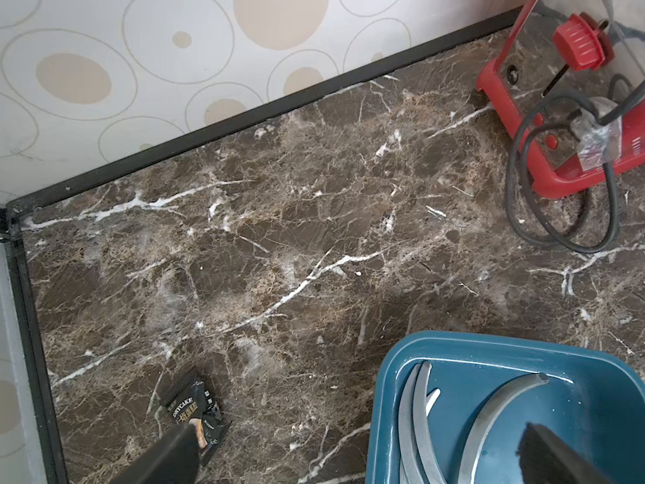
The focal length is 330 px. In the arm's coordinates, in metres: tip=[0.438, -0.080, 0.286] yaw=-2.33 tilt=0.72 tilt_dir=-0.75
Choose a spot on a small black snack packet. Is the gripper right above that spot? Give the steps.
Small black snack packet: at (190, 403)
Going straight down, the gripper lands at: (363, 369)
Gap right in the picture ~ -0.176 m
Gap up in the picture ~ -0.028 m
Picture right, in the arm's axes = (cos(yaw), sin(yaw)) = (cos(-2.33), sin(-2.33)) = (-0.688, -0.725)
Picture up, in the arm's axes = (-sin(yaw), cos(yaw)) = (0.725, -0.688)
Move = gap right * picture right + gap up * picture up = -0.176 * (-0.688, -0.725) + (-0.028) * (0.725, -0.688) = (0.101, 0.147) m
Goal = tip + move = (0.438, -0.080) + (0.101, 0.147) = (0.539, 0.067) m
Length of the move = sqrt(0.101**2 + 0.147**2) = 0.178 m
Lined up (within 0.02 m)? 0.178 >= 0.02, so no
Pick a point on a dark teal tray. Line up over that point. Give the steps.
Dark teal tray: at (593, 403)
Going straight down, the gripper lands at: (363, 369)
Gap right in the picture ~ 0.239 m
Gap up in the picture ~ -0.032 m
Picture right, in the arm's axes = (cos(yaw), sin(yaw)) = (cos(-2.33), sin(-2.33)) = (-0.688, -0.725)
Picture up, in the arm's axes = (-sin(yaw), cos(yaw)) = (0.725, -0.688)
Move = gap right * picture right + gap up * picture up = 0.239 * (-0.688, -0.725) + (-0.032) * (0.725, -0.688) = (-0.188, -0.151) m
Goal = tip + move = (0.438, -0.080) + (-0.188, -0.151) = (0.250, -0.231) m
Length of the move = sqrt((-0.188)**2 + (-0.151)**2) = 0.241 m
Lined up already (within 0.02 m)? 0.241 >= 0.02, so no
